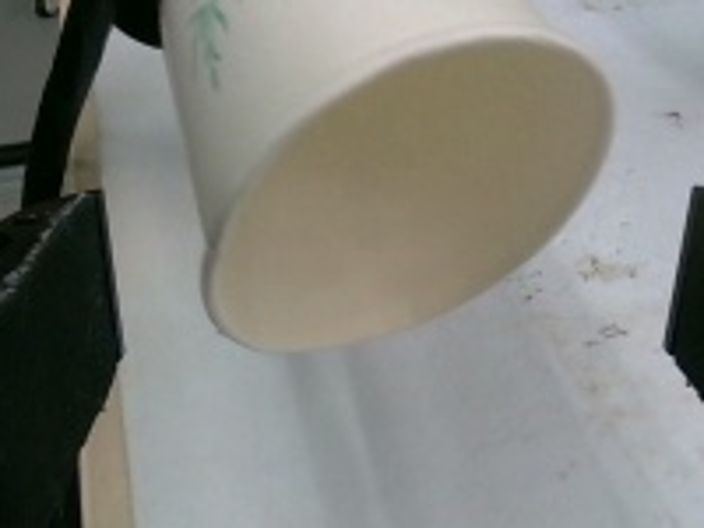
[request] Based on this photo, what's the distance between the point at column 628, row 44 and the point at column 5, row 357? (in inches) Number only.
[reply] 15.6
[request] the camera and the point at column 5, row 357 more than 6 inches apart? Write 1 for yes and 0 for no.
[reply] 0
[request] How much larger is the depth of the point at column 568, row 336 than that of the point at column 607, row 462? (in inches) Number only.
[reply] 1.4
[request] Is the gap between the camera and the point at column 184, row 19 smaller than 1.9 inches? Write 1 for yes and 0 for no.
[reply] 0
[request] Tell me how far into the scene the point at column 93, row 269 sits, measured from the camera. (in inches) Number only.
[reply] 4.1
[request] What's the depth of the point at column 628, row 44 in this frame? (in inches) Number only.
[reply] 16.1
